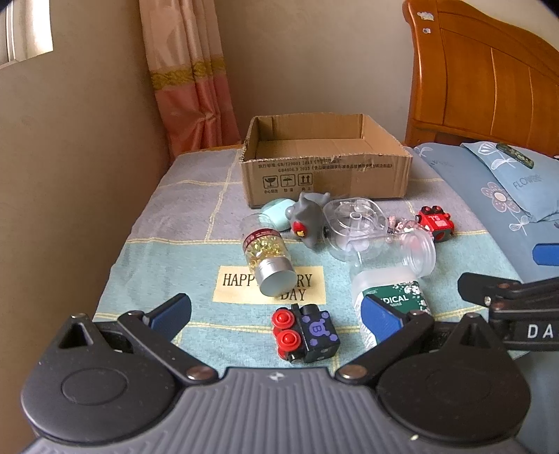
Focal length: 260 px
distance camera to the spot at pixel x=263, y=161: 33.5 centimeters
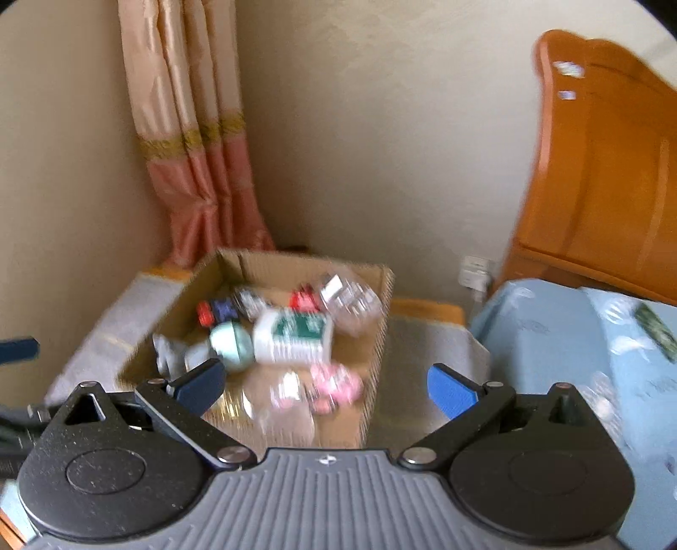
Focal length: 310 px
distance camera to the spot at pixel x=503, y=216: 77.0 centimeters
